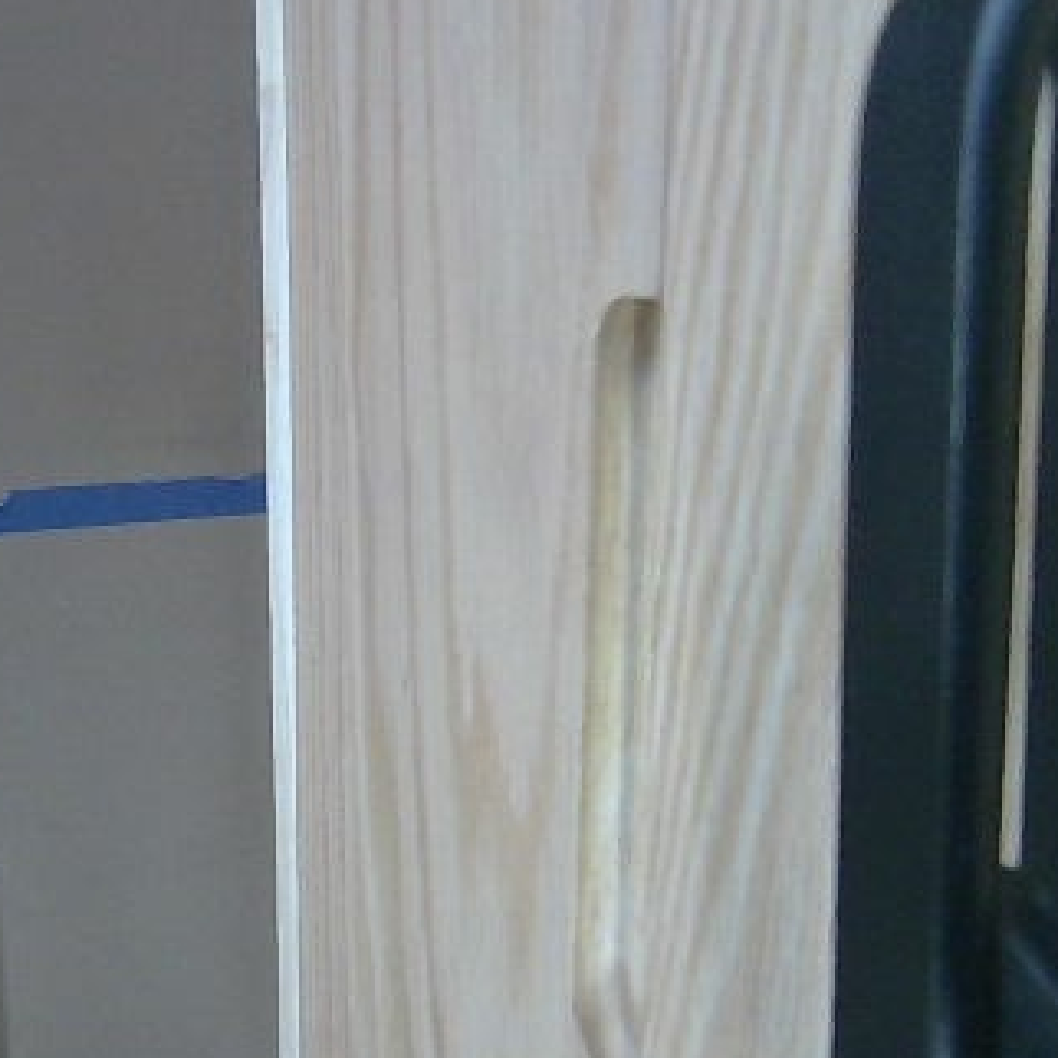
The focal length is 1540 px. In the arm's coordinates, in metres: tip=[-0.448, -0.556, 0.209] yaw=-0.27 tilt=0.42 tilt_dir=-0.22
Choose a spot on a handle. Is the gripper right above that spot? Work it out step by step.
Handle: at (944, 586)
Going straight down, the gripper lands at: (38, 562)
Offset right in the image ≈ 0.025 m
Offset up in the image ≈ 0.040 m
Image right, in the arm's axes = (cos(yaw), sin(yaw)) = (cos(-0.27), sin(-0.27)) = (0.964, -0.267)
Image up, in the arm's axes = (-sin(yaw), cos(yaw)) = (0.267, 0.964)
Move = offset right × image right + offset up × image up = 0.025 × (0.964, -0.267) + 0.040 × (0.267, 0.964) = (0.035, 0.032) m
Goal = tip + move = (-0.448, -0.556) + (0.035, 0.032) = (-0.413, -0.524) m
Distance to move = √(0.035² + 0.032²) = 0.047 m
Lined up (within 0.02 m)? 0.047 ≥ 0.02, so no
